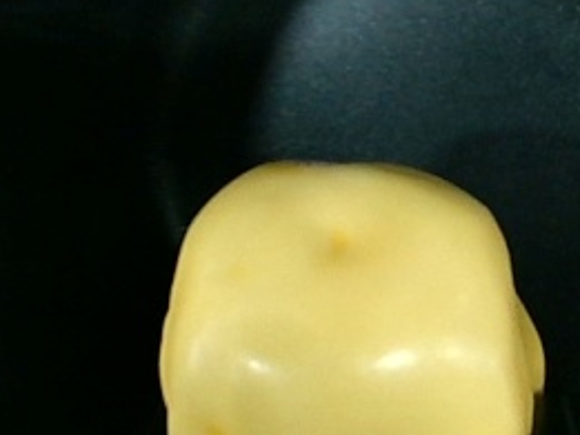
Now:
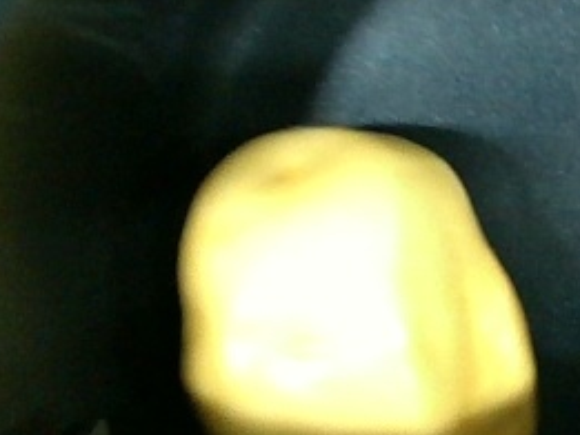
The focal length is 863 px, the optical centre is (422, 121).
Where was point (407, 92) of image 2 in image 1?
[348, 56]
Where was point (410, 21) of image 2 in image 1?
out of view
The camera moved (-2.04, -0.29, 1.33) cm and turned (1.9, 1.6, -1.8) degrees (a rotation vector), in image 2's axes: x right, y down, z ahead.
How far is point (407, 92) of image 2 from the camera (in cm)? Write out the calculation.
In image 1: (348, 56)
Lens distortion: small
Without the rotation = (348, 56) rotated by (-1.9, -1.6, 1.8) degrees = (325, 82)
Disparity in x = 325 - 407 = -82 px
Pixels from centre = 325 - 422 = -97 px
Depth = (focal length * move right - pixels from centre * move ahead) / disparity = (863 * (-2.04) - (-97) * 1.33) / (-82) = (-1760.52 - (-129.01)) / (-82) = -1631.51 / (-82) = 19.9 cm
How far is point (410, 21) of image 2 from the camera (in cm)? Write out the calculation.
In image 1: out of view, so can't triangulate
Estimated depth: about 19.7 cm
